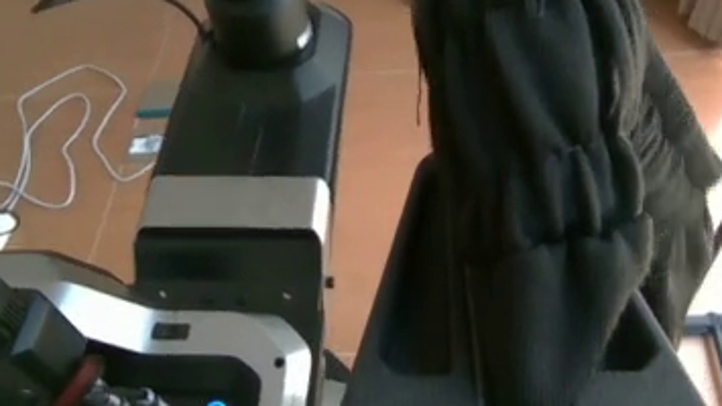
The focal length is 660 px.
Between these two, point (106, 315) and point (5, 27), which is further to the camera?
point (5, 27)

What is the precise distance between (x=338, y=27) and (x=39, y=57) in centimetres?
171.3

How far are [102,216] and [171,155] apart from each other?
3.917ft

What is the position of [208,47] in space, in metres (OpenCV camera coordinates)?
(-0.138, -0.143, 0.624)

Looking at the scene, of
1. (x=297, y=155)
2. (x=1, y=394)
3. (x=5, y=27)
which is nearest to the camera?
(x=1, y=394)

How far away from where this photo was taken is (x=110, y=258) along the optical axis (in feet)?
5.197

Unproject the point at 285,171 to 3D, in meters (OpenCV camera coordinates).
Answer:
(-0.059, -0.026, 0.551)

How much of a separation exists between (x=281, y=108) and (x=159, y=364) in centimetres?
23.4

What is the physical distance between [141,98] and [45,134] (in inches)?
10.33

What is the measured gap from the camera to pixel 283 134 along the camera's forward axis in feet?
1.873

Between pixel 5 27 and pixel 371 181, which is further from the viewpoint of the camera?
pixel 5 27

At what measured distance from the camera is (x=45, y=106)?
1.936 meters

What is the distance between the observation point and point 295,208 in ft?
1.734

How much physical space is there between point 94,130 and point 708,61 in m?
1.687

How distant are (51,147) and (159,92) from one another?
1.013 feet

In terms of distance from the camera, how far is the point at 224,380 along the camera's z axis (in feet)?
1.550

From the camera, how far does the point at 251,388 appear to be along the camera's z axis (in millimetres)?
465

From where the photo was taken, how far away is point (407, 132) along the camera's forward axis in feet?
5.462

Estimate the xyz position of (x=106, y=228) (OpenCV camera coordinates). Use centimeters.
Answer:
(-59.7, 6.0, 164.4)

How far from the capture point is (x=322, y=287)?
0.521 m

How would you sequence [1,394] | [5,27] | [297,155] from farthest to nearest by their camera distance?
[5,27], [297,155], [1,394]

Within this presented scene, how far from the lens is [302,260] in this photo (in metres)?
0.521

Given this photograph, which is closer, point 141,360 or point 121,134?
point 141,360
